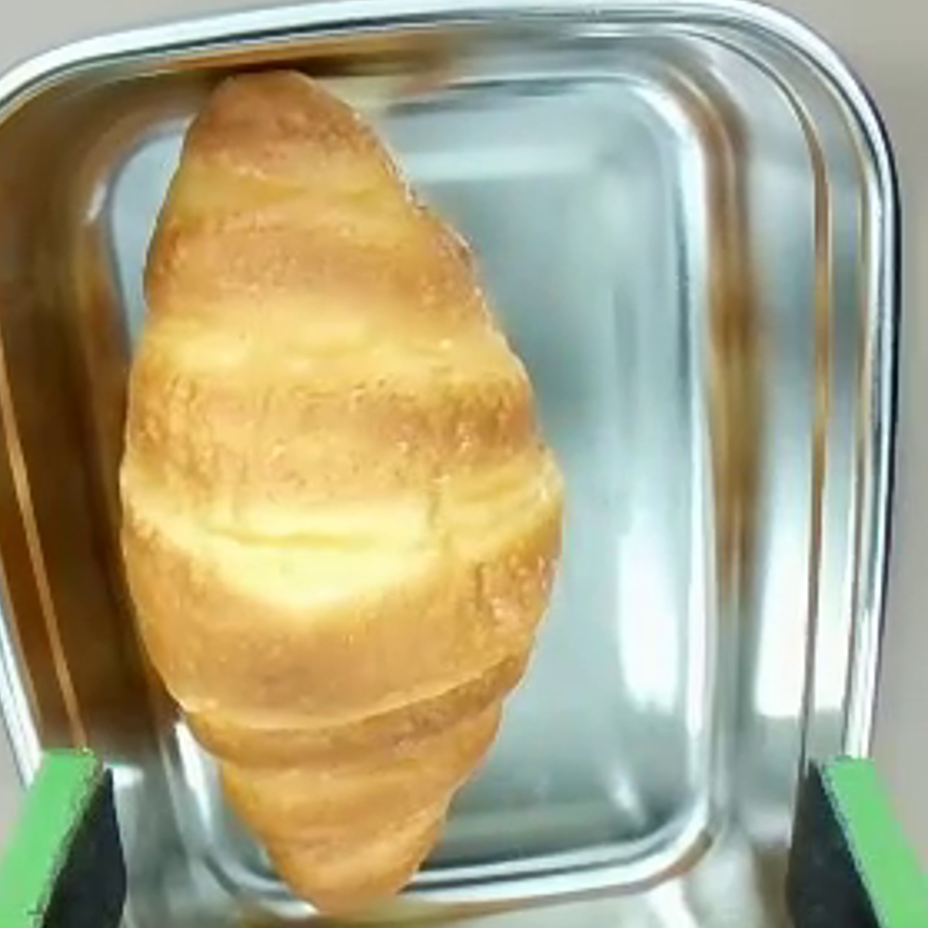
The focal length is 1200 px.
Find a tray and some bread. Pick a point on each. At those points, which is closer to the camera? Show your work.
Tray: pixel (660, 164), depth ≈ 19.3 cm
Bread: pixel (340, 480), depth ≈ 16.1 cm
Comparison: 16.1 < 19.3
Answer: bread
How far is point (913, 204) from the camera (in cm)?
20.3
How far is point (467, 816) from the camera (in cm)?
23.7
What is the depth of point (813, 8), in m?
0.191
